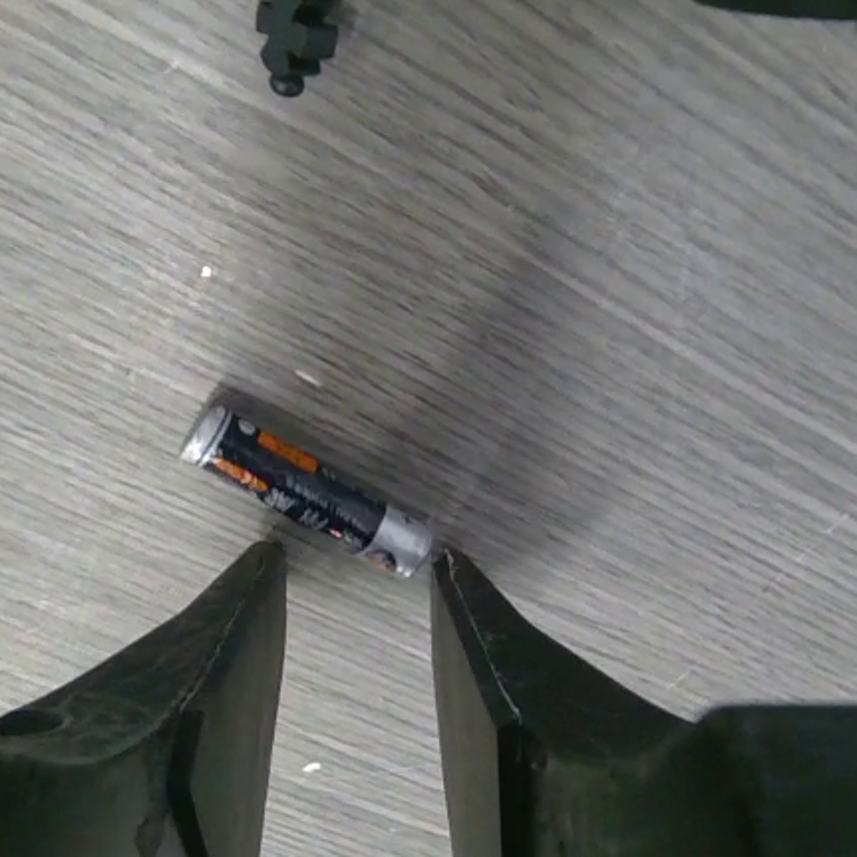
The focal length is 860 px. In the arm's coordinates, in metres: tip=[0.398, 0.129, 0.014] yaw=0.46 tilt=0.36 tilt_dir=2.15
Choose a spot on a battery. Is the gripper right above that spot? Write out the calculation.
Battery: at (277, 470)
Where the gripper would land: (355, 558)
Error right in the image ≈ -0.012 m
Error up in the image ≈ 0.021 m
Image right, in the arm's axes = (cos(yaw), sin(yaw)) = (cos(0.46), sin(0.46)) = (0.896, 0.444)
Image up, in the arm's axes = (-sin(yaw), cos(yaw)) = (-0.444, 0.896)
Move = error right × image right + error up × image up = -0.012 × (0.896, 0.444) + 0.021 × (-0.444, 0.896) = (-0.020, 0.013) m
New position = tip + move = (0.398, 0.129) + (-0.020, 0.013) = (0.378, 0.142) m
Distance to move = √((-0.020)² + 0.013²) = 0.024 m
Lined up (within 0.02 m)? 0.024 ≥ 0.02, so no
